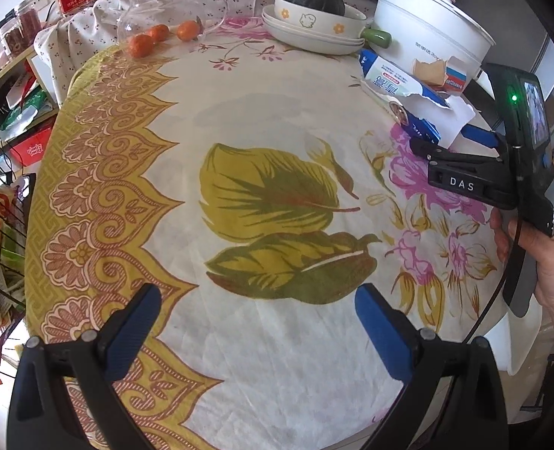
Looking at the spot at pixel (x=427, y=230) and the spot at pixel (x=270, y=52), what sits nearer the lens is the spot at pixel (x=427, y=230).
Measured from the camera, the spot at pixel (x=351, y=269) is 15.0 centimeters away.
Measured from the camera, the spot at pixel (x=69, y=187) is 14.2 centimeters away.
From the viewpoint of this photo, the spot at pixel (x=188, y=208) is 15.2 centimeters away.
